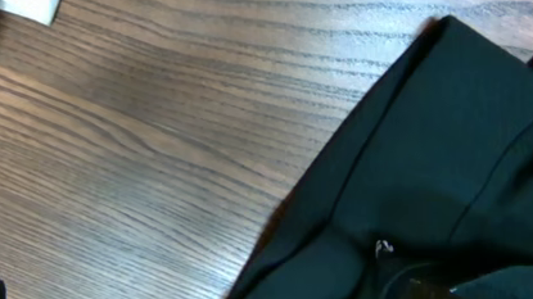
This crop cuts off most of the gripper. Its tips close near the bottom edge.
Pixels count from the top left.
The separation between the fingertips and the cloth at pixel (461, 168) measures 16.9 cm.
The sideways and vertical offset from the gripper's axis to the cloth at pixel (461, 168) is 12.7 cm to the right and 2.8 cm down.
